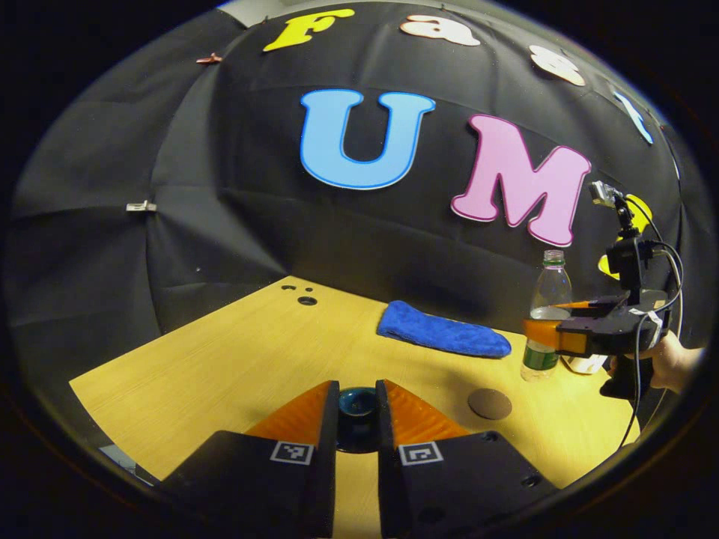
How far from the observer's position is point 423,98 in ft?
1.400

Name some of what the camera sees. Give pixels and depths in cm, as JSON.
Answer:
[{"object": "round brown coaster", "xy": [490, 403], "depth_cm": 31.9}, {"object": "dark teal lid", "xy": [356, 403], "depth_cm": 11.4}]

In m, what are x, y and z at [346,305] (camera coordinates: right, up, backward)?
(-0.038, -0.117, -0.680)

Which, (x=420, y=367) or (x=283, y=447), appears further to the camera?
(x=420, y=367)

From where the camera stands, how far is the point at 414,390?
0.362 m

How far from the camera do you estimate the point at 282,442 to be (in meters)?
0.062

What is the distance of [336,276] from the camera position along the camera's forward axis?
725mm

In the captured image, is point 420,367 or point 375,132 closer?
point 420,367

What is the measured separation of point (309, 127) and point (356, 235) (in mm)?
366

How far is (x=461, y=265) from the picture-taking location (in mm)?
583

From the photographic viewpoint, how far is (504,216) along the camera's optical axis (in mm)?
498

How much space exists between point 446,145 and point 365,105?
23.4cm

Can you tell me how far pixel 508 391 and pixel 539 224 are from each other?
17.80 inches

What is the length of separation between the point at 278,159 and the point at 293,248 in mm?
315

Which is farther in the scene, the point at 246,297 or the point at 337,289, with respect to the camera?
the point at 337,289

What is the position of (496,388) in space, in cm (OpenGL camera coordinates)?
(27.9, -27.2, -36.6)

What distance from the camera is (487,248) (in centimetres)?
54.3

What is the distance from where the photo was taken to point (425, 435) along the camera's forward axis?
0.073 m
